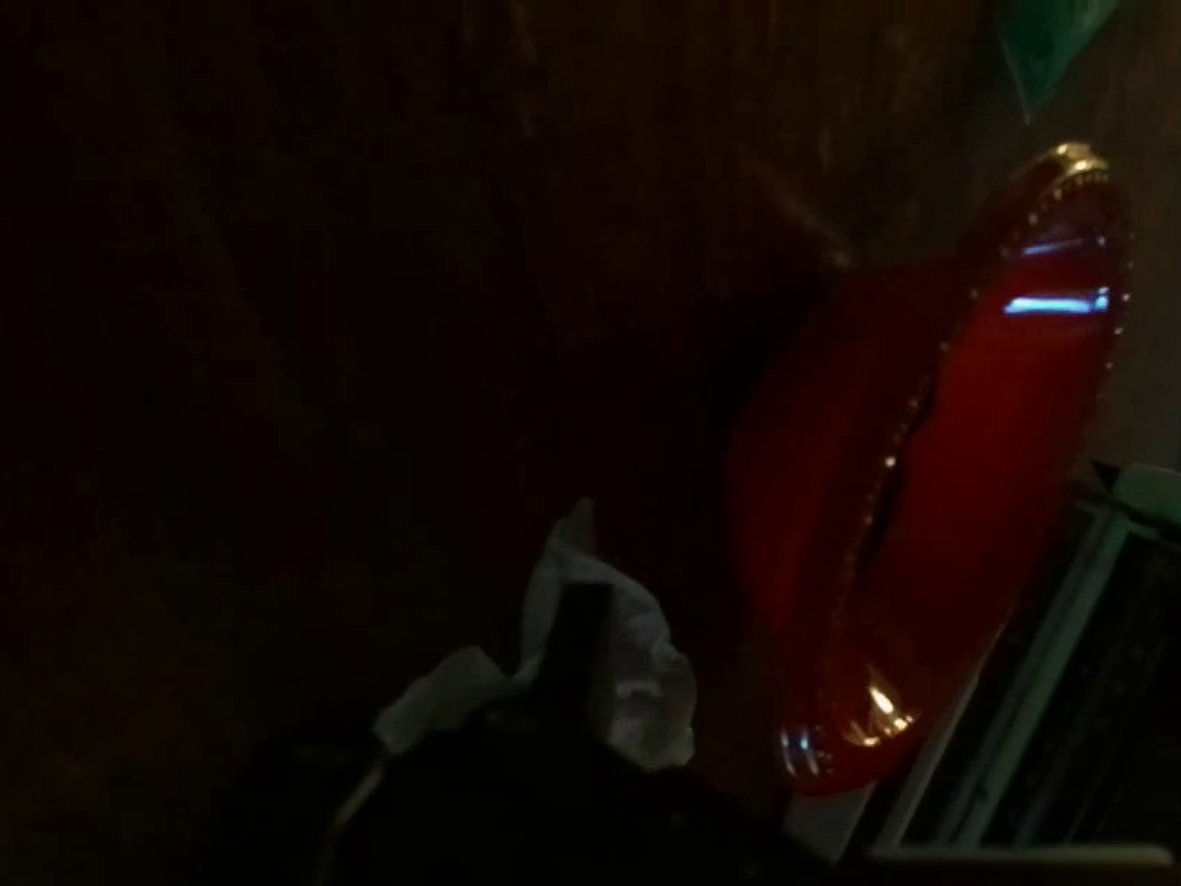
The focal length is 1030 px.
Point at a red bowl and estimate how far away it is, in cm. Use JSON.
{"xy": [899, 543], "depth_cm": 27.7}
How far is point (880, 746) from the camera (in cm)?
23.8
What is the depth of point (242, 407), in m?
0.122
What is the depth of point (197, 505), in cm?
12.2
